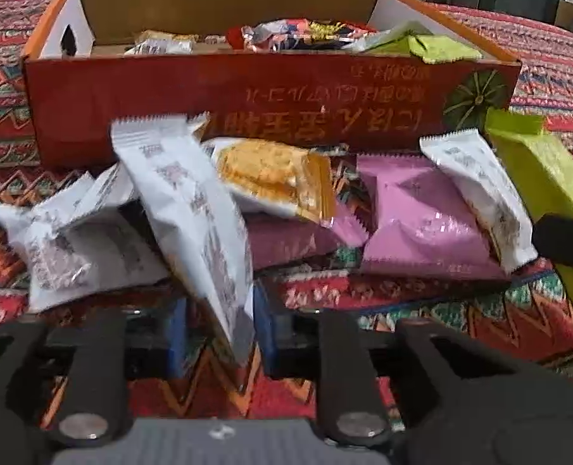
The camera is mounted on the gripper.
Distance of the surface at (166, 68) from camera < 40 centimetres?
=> Yep.
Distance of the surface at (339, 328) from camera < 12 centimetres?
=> Yep.
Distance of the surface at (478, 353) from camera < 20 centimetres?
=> Yep.
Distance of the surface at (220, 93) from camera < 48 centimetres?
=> Yep.
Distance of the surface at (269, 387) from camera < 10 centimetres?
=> Nope.
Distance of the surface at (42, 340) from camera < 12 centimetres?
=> Yep.
